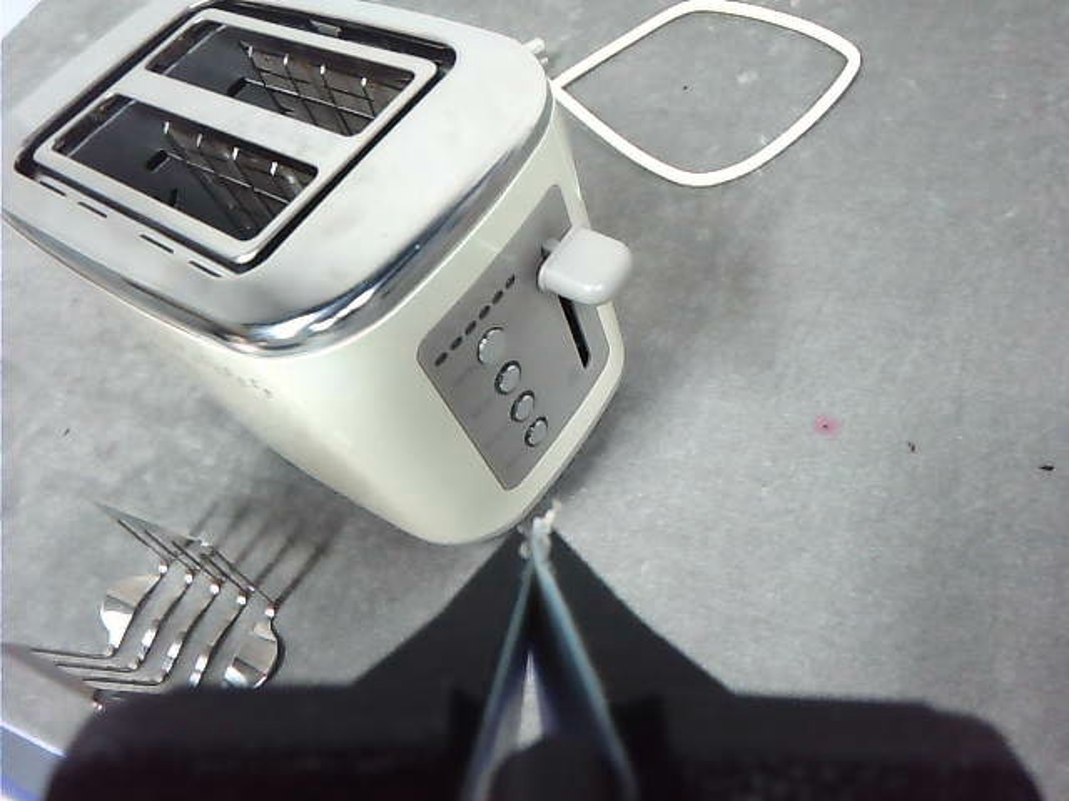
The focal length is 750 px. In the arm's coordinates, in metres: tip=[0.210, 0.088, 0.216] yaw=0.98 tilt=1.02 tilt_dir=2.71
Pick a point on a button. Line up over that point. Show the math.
Button: at (491, 347)
Spot straight below the gripper: (669, 764)
Error right in the picture ~ -0.041 m
Error up in the picture ~ 0.116 m
Picture right, in the arm's axes = (cos(yaw), sin(yaw)) = (cos(0.98), sin(0.98)) = (0.557, 0.830)
Picture up, in the arm's axes = (-sin(yaw), cos(yaw)) = (-0.830, 0.557)
Move = error right * picture right + error up * picture up = -0.041 * (0.557, 0.830) + 0.116 * (-0.830, 0.557) = (-0.119, 0.031) m
New position = tip + move = (0.210, 0.088) + (-0.119, 0.031) = (0.091, 0.119) m
Length of the move = sqrt((-0.119)**2 + 0.031**2) = 0.123 m
Already lined up (within 0.02 m)? 0.123 >= 0.02, so no
